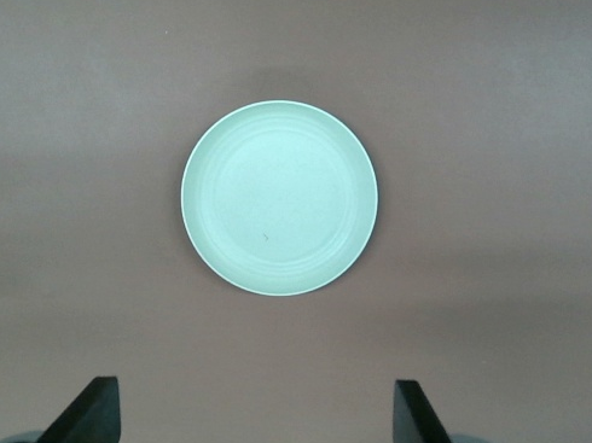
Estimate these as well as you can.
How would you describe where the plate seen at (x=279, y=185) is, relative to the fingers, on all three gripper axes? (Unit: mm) Shift 0 mm to the right, 56 mm up and 394 mm forward.
